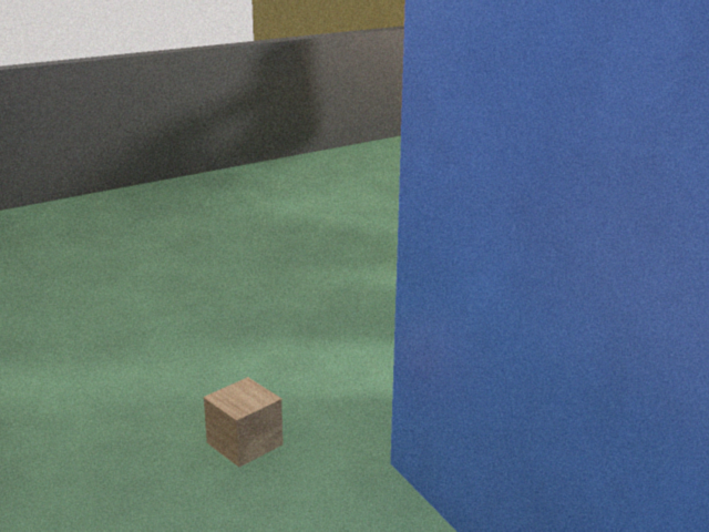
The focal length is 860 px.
Prompt: Which lies at the greater depth: the cube @ (x=243, y=421) or the point at (x=454, y=391)? Reply in plain English.
Response: Of the cube @ (x=243, y=421) and the point at (x=454, y=391), the one with the larger depth is the cube @ (x=243, y=421).

Prompt: Which of the point at (x=387, y=483) and the point at (x=510, y=427) is the camera farther from? Reply in plain English.
Response: In terms of distance to the camera, between the point at (x=387, y=483) and the point at (x=510, y=427) the larger belongs to the point at (x=387, y=483).

Prompt: the depth at the point at (x=254, y=403)? A rough figure will do. Reply in plain English.
Response: The scene depth at the point at (x=254, y=403) is 507 millimetres.

Prompt: How do the point at (x=438, y=501) and the point at (x=357, y=155) compare, which is closer to the camera? Reply in plain English.
Response: For the point at (x=438, y=501) versus the point at (x=357, y=155), closer to the camera is the point at (x=438, y=501).

Prompt: what is distance of the point at (x=438, y=254) to the camera
A rough figure will do. Reply in plain English.
Response: The point at (x=438, y=254) has a depth from the camera of 420 millimetres.

Prompt: The point at (x=357, y=155) from the cube @ (x=243, y=421), distance? A rough figure will do. Reply in plain English.
Response: The Euclidean distance from the point at (x=357, y=155) to the cube @ (x=243, y=421) measures 630 millimetres.

Prompt: I'm wondering how far the point at (x=454, y=391) is from the point at (x=510, y=427). A rough figure will do. Reply in plain English.
Response: The direct distance between the point at (x=510, y=427) and the point at (x=454, y=391) works out to 43 millimetres.

